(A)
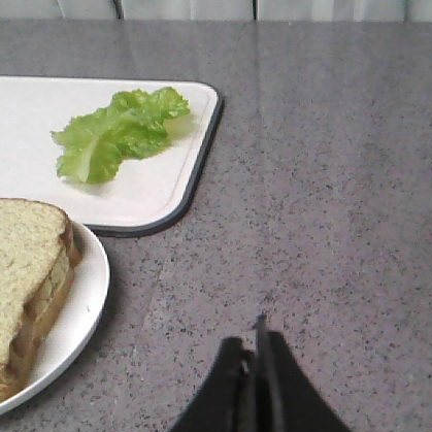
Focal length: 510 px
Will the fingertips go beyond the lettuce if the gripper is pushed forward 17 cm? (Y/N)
N.
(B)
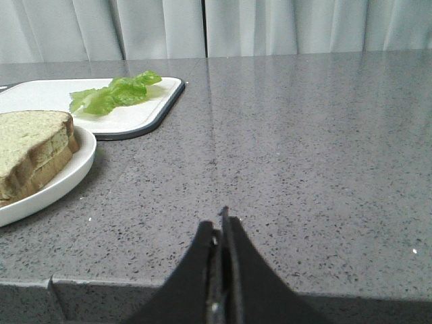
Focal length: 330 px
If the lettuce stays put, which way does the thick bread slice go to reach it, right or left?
Right.
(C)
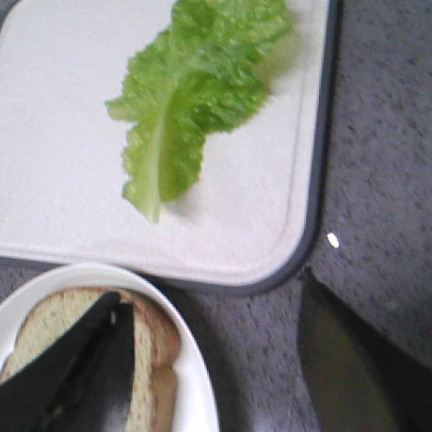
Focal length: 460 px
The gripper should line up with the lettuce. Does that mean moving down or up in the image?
Up.
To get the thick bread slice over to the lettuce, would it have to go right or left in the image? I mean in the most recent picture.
Right.
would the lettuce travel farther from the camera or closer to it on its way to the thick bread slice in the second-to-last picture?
Closer.
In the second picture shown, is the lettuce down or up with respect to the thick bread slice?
Up.
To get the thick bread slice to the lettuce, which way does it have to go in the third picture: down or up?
Up.
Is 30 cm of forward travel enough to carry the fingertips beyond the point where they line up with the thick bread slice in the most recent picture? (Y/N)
Y.
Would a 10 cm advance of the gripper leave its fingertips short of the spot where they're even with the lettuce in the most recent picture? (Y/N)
Y.
